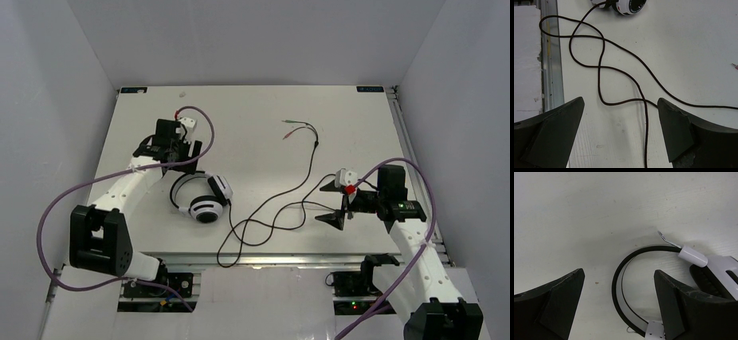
[INFO] camera depth of the rail at <549, 52>: 31.8 cm
[INFO] the rail at <549, 52> sideways correction: Left by 17.5 cm
